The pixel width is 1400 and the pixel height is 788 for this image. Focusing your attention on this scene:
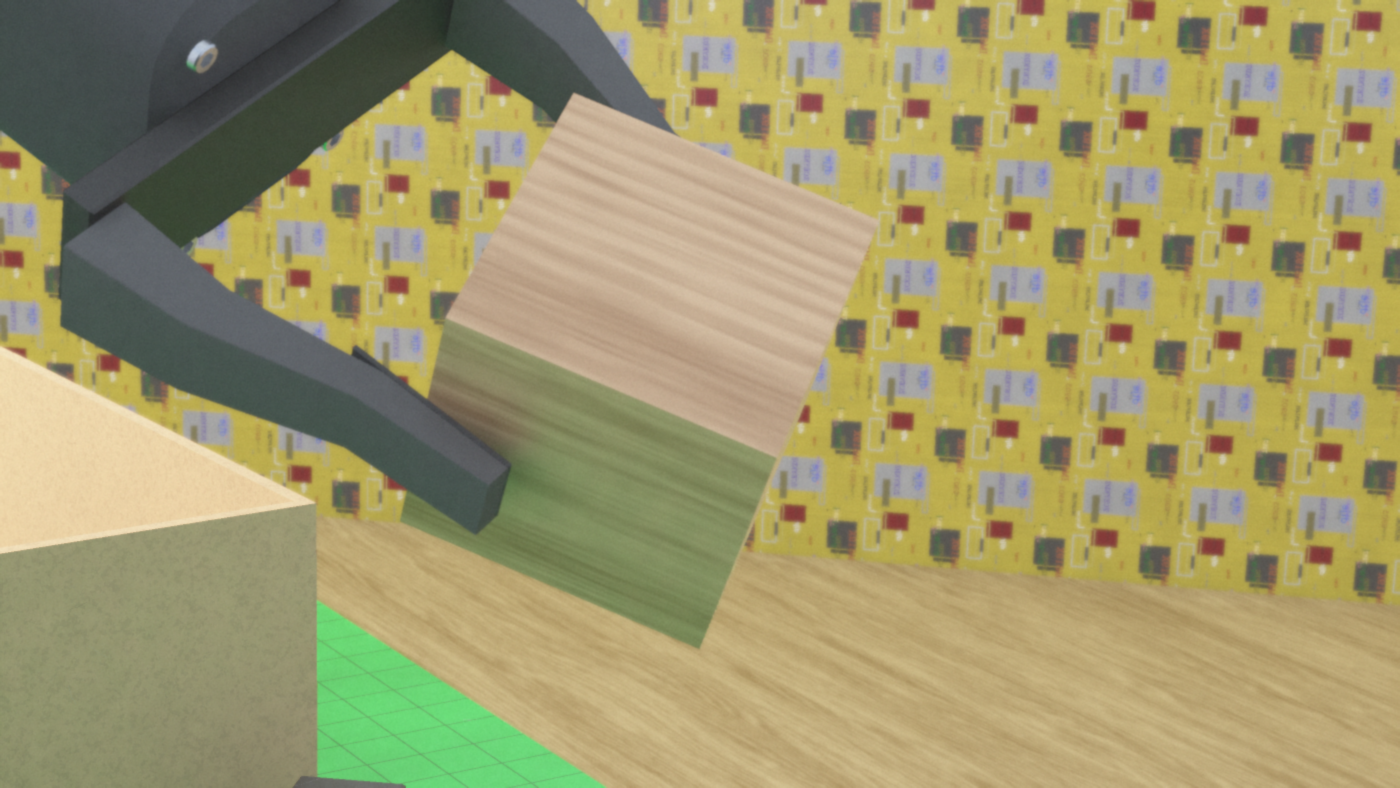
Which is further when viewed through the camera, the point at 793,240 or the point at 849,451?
the point at 849,451

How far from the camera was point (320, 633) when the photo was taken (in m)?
1.11

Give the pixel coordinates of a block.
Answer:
(640, 362)

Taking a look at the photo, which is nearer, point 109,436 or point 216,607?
point 216,607

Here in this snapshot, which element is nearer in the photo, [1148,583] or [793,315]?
[793,315]

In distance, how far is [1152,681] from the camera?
3.83m

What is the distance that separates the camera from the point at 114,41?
15.00 inches

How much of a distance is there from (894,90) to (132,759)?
340.5 cm

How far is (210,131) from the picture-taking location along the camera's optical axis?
38.3cm

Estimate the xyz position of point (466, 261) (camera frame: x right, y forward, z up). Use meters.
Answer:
(-0.383, 4.363, 0.218)

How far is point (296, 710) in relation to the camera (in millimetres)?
890

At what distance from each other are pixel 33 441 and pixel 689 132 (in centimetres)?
323.3

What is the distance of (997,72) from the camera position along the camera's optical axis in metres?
4.14

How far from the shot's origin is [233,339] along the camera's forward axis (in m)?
0.37

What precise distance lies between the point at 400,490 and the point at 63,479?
3.46 m

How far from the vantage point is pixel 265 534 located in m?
0.87

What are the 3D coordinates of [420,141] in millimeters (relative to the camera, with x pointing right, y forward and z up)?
(-456, 4330, 412)

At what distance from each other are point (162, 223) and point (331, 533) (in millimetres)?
4074
